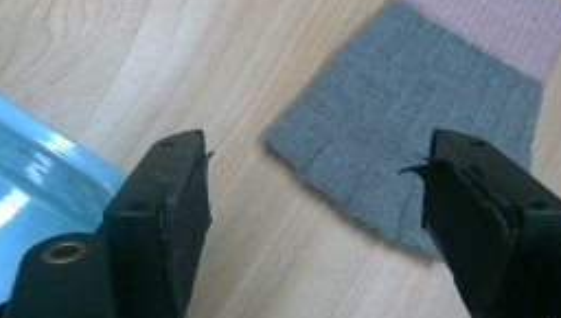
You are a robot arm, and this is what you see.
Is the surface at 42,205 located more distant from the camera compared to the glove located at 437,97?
No.

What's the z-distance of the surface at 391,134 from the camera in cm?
21.4

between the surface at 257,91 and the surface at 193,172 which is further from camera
surface at 257,91

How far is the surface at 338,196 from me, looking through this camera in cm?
19.7

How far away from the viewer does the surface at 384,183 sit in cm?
20.2

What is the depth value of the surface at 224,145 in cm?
20.3

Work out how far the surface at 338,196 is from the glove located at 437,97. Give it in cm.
7.3

